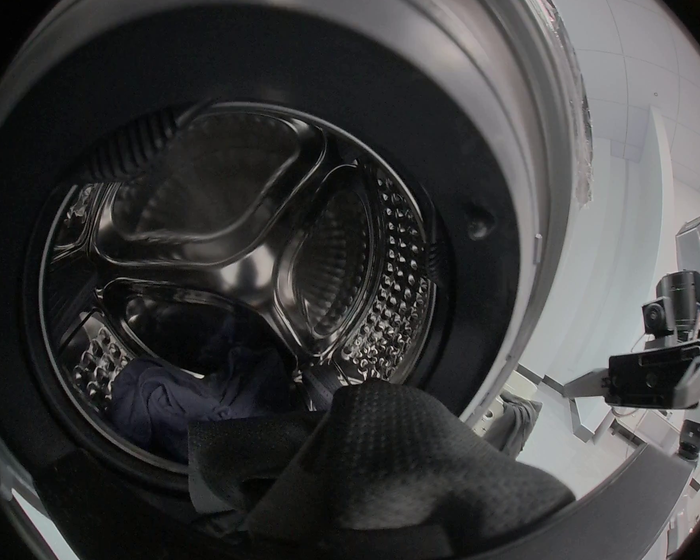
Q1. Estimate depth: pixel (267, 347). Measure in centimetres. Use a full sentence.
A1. Pixel (267, 347) sits 35.4 centimetres from the camera.

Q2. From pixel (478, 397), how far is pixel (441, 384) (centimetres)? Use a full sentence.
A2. The distance separating pixel (478, 397) and pixel (441, 384) is roughly 3.7 centimetres.

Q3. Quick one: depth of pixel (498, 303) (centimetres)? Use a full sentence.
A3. Along the camera's viewing axis, pixel (498, 303) is 11.3 centimetres out.

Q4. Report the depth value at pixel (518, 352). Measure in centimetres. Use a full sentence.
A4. From the lens, pixel (518, 352) is about 17.8 centimetres away.

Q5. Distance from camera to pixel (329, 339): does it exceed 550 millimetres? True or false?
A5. False

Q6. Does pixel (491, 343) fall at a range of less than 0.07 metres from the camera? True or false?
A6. False

